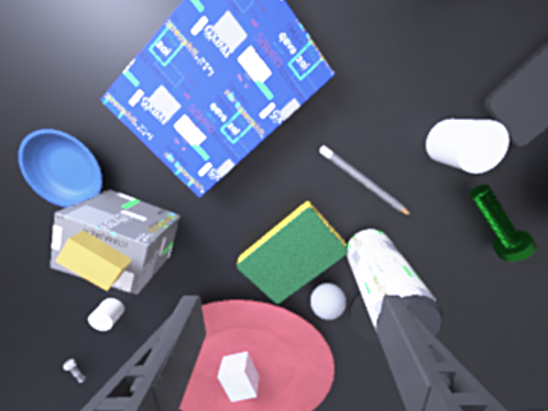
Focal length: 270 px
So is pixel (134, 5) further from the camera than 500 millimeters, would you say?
no
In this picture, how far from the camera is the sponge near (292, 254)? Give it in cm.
30.6 centimeters.
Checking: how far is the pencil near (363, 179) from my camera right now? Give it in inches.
Maybe 11.5 inches.
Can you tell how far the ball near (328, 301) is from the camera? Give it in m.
Depth: 0.306 meters.
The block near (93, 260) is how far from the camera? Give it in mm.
Estimated at 240 millimeters.
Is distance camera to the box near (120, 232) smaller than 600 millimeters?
yes
